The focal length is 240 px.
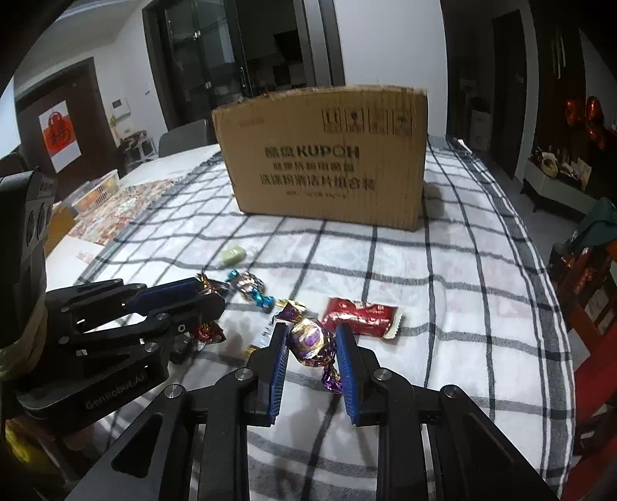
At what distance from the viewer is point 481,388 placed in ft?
0.40

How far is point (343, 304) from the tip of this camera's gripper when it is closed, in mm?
50

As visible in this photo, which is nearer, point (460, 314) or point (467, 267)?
point (460, 314)

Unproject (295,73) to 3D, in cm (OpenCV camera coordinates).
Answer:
(-25.5, -300.6, 281.7)

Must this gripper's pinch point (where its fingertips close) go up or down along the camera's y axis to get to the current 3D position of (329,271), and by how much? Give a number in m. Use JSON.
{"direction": "up", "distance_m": 0.030}

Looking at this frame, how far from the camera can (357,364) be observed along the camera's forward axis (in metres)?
0.09

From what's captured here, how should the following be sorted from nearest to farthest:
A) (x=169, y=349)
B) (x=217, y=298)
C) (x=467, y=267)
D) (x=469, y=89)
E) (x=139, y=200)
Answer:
1. (x=169, y=349)
2. (x=217, y=298)
3. (x=467, y=267)
4. (x=139, y=200)
5. (x=469, y=89)

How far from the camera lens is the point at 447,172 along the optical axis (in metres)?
0.36

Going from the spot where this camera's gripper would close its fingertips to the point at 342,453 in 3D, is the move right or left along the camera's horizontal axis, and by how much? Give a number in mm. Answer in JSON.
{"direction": "right", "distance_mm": 18}

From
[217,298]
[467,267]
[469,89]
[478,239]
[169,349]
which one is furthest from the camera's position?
[469,89]

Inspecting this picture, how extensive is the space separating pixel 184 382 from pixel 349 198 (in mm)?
238

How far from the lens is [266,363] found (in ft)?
0.28

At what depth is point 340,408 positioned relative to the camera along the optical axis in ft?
0.44

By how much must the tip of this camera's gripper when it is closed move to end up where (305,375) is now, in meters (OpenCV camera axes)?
(-0.006, 0.041, 0.027)

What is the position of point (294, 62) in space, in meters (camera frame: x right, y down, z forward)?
(-0.276, -3.143, 2.666)

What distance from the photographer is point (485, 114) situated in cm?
202.9

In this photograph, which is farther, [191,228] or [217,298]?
[191,228]

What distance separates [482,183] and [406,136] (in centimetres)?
26.5

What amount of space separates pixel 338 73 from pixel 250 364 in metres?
1.50

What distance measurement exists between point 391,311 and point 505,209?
27.4 centimetres

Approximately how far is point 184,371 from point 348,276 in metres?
0.17

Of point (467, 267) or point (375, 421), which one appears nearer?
point (375, 421)

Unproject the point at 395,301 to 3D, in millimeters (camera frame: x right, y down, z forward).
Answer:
(70, 30, 190)

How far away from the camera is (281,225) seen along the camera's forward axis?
29.1cm

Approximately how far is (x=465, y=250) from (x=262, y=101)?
0.859 ft

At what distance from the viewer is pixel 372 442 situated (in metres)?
0.11

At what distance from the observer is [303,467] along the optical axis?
10.8 cm
